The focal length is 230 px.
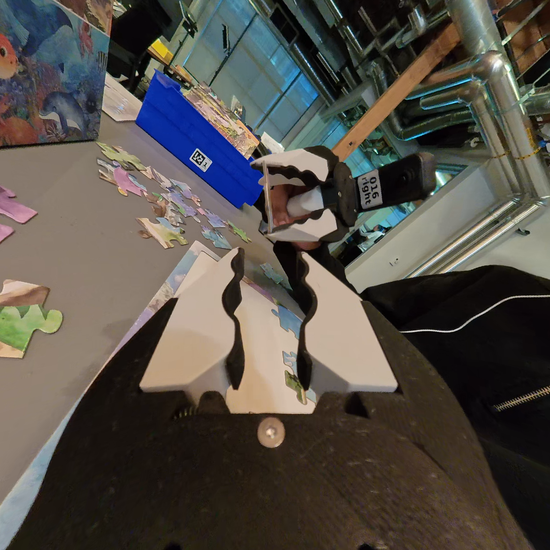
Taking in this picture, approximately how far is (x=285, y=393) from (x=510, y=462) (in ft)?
0.692

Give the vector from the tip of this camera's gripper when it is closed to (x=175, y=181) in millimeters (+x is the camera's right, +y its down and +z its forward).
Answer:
(-174, -148, 250)

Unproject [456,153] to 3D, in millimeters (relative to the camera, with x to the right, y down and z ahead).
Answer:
(2427, -1627, 3086)

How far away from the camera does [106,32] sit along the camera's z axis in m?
0.249

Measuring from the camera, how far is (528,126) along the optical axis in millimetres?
2018

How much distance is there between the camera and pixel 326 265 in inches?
15.28

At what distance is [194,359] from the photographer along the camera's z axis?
0.230 feet

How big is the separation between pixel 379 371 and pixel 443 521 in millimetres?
31

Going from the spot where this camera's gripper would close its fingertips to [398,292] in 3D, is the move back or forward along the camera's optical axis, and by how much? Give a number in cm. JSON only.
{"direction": "forward", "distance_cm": 27.8}

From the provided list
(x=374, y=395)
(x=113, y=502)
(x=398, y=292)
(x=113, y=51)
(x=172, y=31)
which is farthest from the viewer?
(x=172, y=31)

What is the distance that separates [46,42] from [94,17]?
74 mm

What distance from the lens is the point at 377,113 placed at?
259.3 centimetres

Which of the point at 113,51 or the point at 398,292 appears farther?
the point at 113,51

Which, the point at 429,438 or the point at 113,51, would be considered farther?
the point at 113,51

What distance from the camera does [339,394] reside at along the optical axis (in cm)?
6.2

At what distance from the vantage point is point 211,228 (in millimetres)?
380

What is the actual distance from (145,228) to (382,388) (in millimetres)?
266

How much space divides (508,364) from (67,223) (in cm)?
45.7

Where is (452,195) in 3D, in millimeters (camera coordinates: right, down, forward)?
(2158, -961, 2801)

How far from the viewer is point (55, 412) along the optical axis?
106 mm

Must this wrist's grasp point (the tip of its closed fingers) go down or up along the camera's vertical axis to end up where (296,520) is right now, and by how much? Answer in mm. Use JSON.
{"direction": "down", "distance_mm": 56}

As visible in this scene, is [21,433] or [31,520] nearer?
[31,520]

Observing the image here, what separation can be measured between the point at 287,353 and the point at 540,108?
10.222 ft

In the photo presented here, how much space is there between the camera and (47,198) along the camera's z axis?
185 millimetres

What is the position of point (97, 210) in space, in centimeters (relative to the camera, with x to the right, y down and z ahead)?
(-16.7, -6.0, 21.7)

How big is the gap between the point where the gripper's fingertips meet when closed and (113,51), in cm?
238.7

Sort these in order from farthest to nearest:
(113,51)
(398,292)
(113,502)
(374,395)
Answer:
(113,51) → (398,292) → (374,395) → (113,502)
